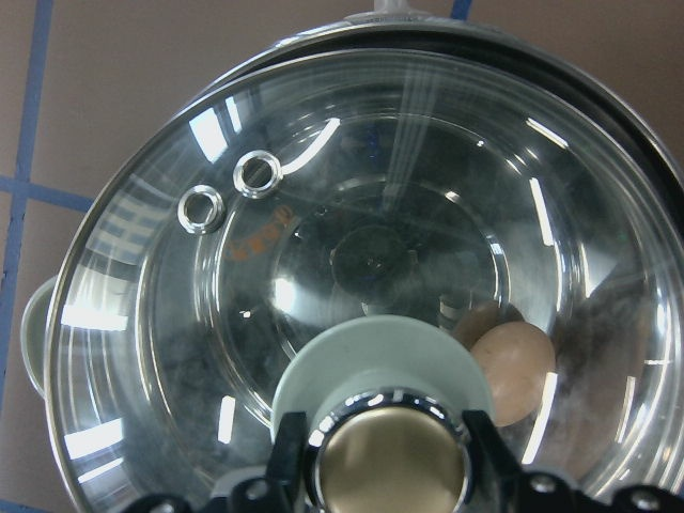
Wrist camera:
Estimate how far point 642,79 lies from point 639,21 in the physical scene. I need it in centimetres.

I'd say 3.2 centimetres.

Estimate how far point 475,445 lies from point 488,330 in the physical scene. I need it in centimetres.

I'd say 13.5 centimetres.

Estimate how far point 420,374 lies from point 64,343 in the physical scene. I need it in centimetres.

I'd say 12.6 centimetres.

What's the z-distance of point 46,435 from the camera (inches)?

Close to 13.8 inches.

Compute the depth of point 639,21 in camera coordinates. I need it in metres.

It's 0.282 metres away.

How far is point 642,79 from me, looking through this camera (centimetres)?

28.9 centimetres or so.

